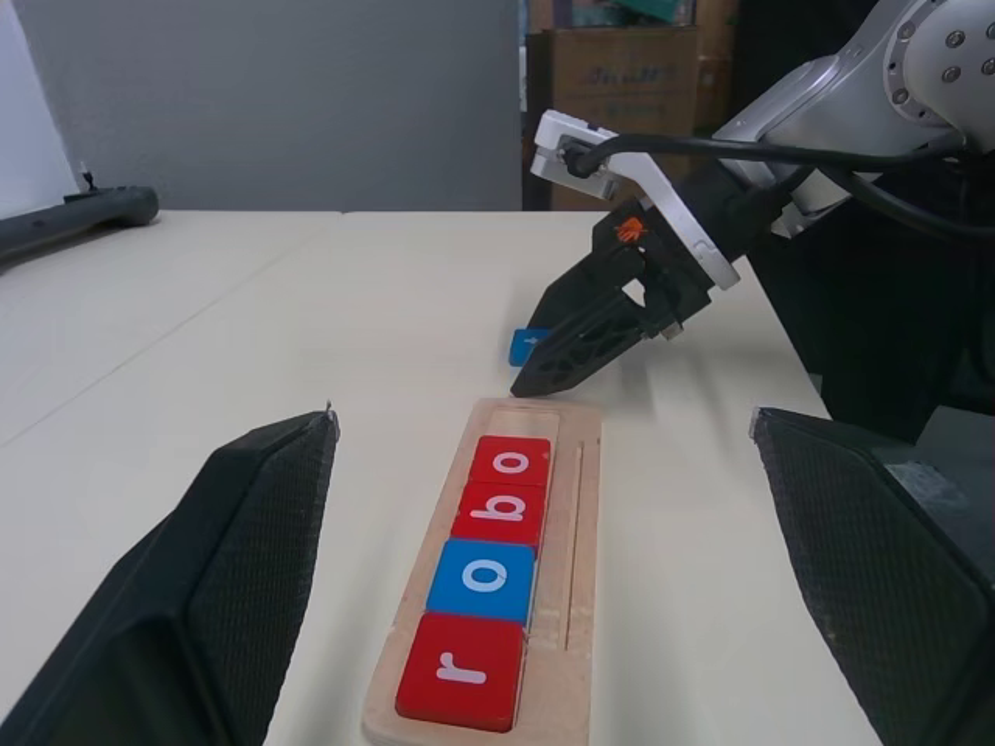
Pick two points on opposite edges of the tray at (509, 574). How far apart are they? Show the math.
True size ≈ 5.4 cm
Endpoints: (412, 570), (594, 578)
Size in the image = √((594 - 412)² + (578 - 570)²) = 182 px
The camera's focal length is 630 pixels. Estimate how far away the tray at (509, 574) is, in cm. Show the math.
Distance = focal length · true size / size in the image = 630 · 5.4 / 182 = 18.7 cm
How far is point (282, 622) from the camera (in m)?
0.077
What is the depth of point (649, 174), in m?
0.268
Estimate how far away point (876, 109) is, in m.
0.247
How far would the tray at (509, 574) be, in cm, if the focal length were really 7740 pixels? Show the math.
Distance = focal length · true size / size in the image = 7740 · 5.4 / 182 = 229.6 cm
